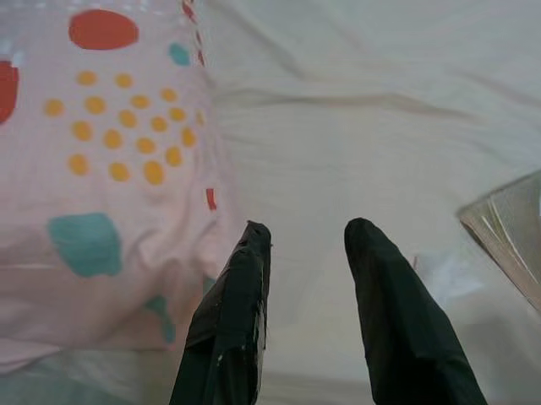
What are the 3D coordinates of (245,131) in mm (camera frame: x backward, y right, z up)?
(-435, -36, 92)

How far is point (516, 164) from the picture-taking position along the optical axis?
411 mm

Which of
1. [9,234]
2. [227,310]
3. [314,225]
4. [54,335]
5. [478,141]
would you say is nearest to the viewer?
[227,310]

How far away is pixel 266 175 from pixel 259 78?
6.48 inches

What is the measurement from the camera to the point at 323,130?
438mm

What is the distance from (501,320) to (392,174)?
0.18 m

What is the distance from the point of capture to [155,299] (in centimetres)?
26.6

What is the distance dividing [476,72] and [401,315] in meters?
0.55

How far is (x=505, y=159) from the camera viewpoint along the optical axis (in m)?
0.42

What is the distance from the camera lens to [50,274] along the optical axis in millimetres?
244

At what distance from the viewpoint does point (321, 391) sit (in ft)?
1.02

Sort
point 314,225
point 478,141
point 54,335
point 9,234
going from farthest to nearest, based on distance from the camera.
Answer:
point 478,141, point 314,225, point 54,335, point 9,234

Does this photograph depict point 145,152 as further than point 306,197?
No

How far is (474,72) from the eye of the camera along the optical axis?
0.50 meters

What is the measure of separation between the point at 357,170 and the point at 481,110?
0.21 meters

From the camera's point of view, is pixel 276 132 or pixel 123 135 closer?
pixel 123 135

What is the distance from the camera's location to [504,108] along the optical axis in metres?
0.46

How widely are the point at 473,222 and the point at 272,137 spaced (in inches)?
9.70

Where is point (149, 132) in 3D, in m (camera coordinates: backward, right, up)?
(-0.262, -0.095, 0.054)

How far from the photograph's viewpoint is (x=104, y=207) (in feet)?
0.77

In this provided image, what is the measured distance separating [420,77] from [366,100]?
9.9 cm

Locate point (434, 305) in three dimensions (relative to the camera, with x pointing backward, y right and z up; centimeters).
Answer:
(-6.9, 3.2, -2.0)
